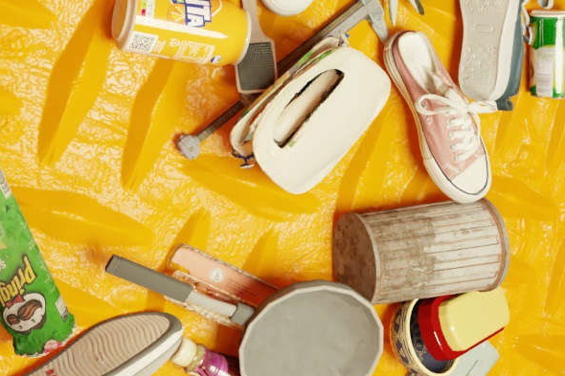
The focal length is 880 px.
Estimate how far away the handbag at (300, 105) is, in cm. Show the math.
Opposite edges: (366, 55), (262, 171)
True size across the view ≈ 17.9 cm
Size in pixels = √((366 − 262)² + (171 − 55)²) = 156 px
Depth = focal length × true size ÷ size in pixels = 880 × 17.9 ÷ 156 = 101.0 cm
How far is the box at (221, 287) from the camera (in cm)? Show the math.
Opposite edges: (167, 259), (259, 304)
True size across the view ≈ 12.6 cm
Size in pixels = √((259 − 167)² + (304 − 259)²) = 102 px
Depth = focal length × true size ÷ size in pixels = 880 × 12.6 ÷ 102 = 108.7 cm
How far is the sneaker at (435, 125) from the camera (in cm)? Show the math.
Opposite edges: (412, 30), (478, 200)
True size across the view ≈ 23.1 cm
Size in pixels = √((478 − 412)² + (200 − 30)²) = 182 px
Depth = focal length × true size ÷ size in pixels = 880 × 23.1 ÷ 182 = 111.7 cm
